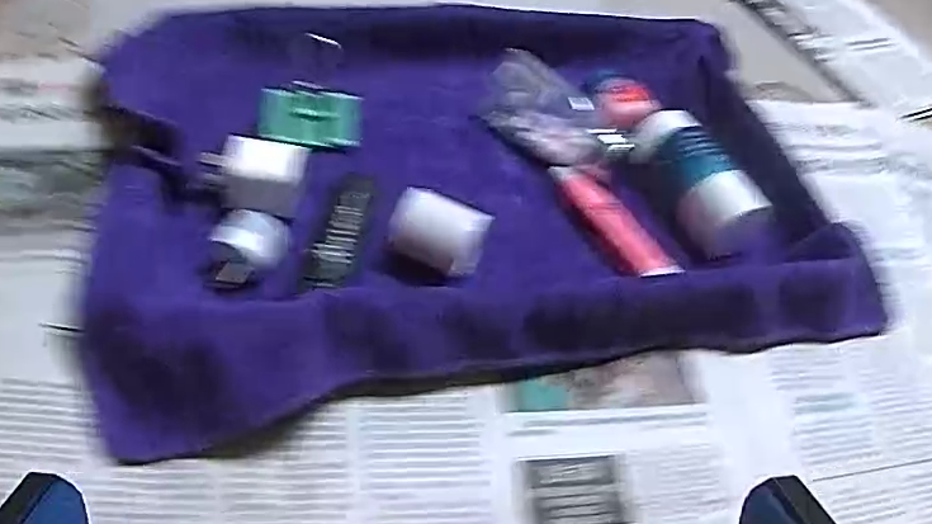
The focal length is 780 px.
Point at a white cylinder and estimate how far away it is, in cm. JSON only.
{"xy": [438, 232], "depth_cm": 31.4}
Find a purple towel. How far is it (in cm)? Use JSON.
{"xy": [184, 364], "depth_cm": 25.5}
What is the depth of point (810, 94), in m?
0.50
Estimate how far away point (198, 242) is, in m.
0.32
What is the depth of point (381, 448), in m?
0.28
